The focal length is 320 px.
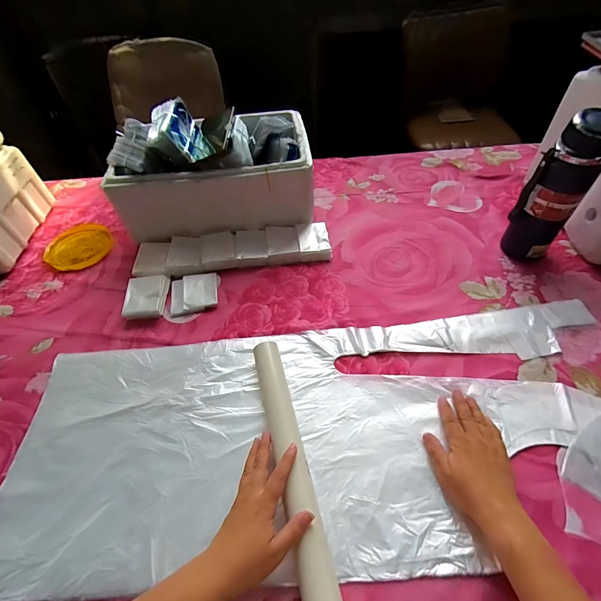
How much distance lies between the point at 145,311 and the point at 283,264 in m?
0.269

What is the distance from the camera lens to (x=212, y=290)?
606 mm

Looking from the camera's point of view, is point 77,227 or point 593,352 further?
point 77,227

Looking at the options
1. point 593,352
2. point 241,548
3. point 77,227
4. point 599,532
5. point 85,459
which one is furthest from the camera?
point 77,227

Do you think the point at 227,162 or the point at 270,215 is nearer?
the point at 227,162

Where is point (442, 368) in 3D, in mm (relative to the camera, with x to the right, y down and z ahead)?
(215, 104, 487)

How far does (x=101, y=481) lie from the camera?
1.383 ft

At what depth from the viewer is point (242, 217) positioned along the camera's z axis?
2.274 ft

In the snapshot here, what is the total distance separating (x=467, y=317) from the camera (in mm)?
537

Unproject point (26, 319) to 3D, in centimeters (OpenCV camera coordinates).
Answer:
(-52.4, 3.6, 61.3)

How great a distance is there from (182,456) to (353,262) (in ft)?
1.442

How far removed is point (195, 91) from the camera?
4.231ft

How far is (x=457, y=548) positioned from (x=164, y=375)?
1.459 feet

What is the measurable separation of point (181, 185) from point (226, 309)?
0.818 ft

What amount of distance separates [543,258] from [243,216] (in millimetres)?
595

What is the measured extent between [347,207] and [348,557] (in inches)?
25.24

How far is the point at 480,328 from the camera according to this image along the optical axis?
0.522 meters

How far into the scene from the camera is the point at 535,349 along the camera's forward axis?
488 mm

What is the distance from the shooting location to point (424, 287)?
58.4 centimetres

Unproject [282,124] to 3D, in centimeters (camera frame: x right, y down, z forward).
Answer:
(-3.5, -33.8, 61.9)

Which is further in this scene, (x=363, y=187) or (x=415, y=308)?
(x=363, y=187)

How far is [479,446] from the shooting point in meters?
0.387

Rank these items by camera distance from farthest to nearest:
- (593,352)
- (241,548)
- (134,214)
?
(134,214) > (593,352) > (241,548)
